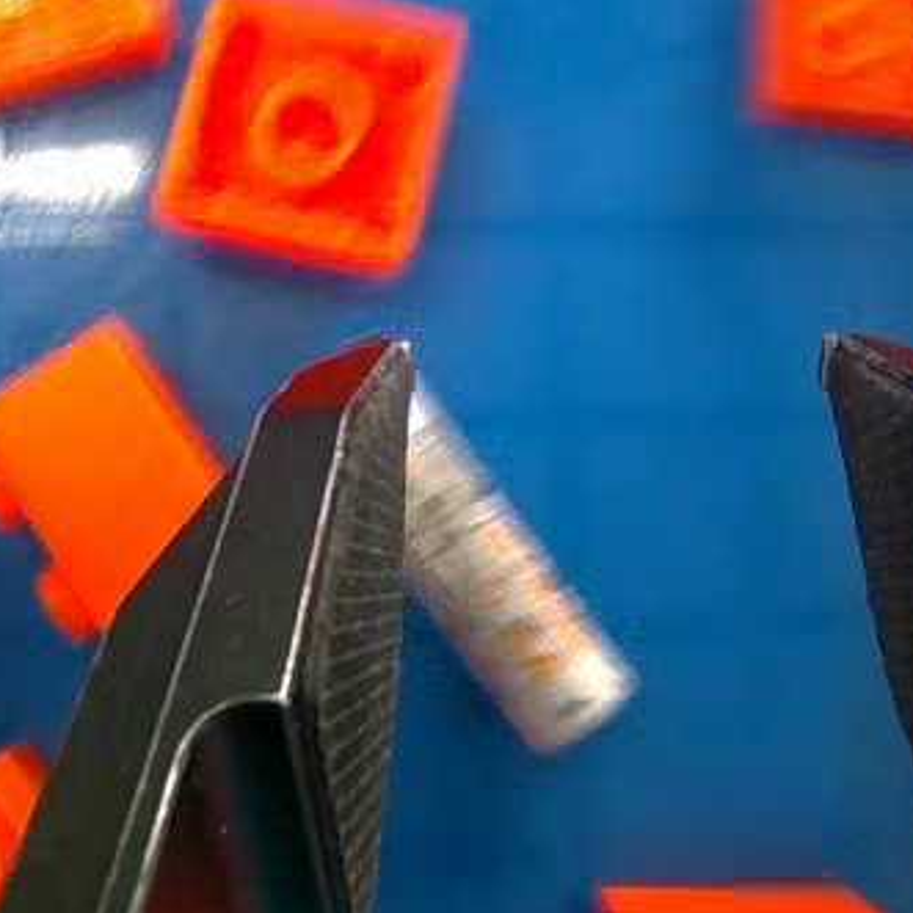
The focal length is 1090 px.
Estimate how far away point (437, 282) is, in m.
0.148
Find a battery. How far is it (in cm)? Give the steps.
Location: (514, 591)
Opposite edges: (428, 612), (533, 536)
Size in the image = √((533 - 428)² + (612 - 536)²) = 130 px
True size ≈ 1.6 cm
Distance from the camera = focal length · true size / size in the image = 1090 · 1.6 / 130 = 13.4 cm
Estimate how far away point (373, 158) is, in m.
0.141
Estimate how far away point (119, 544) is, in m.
0.120
